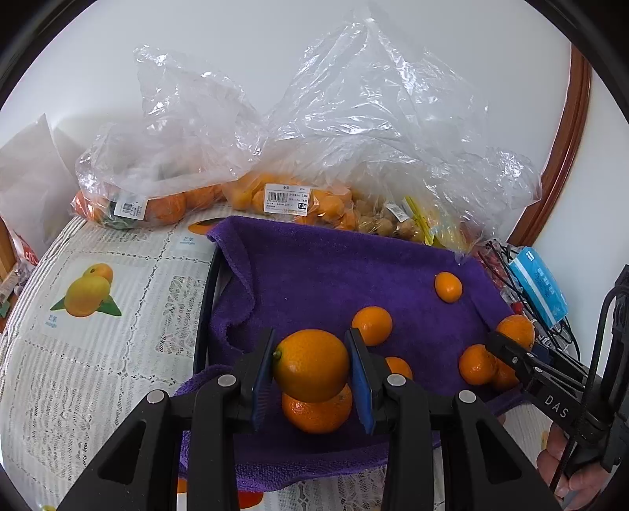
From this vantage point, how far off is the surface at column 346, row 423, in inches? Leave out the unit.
5
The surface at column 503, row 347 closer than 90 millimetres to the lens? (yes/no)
No
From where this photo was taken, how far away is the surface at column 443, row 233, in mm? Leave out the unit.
283
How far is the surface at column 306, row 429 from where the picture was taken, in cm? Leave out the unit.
12
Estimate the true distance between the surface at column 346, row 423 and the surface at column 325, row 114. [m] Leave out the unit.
0.21
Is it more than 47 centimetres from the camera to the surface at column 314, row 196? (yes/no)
No
